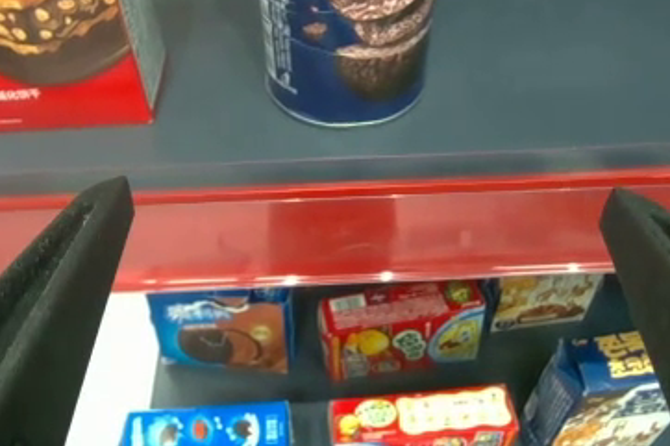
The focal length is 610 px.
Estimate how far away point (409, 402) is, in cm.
48.4
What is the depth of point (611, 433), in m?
0.47
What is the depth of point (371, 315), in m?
0.53
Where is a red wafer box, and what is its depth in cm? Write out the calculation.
Position in the image: (406, 435)
Edges: (334, 443), (516, 426)
Apparent span = sqrt((516 - 334)^2 + (443 - 426)^2) = 183 px
Actual span ≈ 14.4 cm
Distance from the camera = focal length * actual span / apparent span = 610 * 14.4 / 183 = 48.0 cm
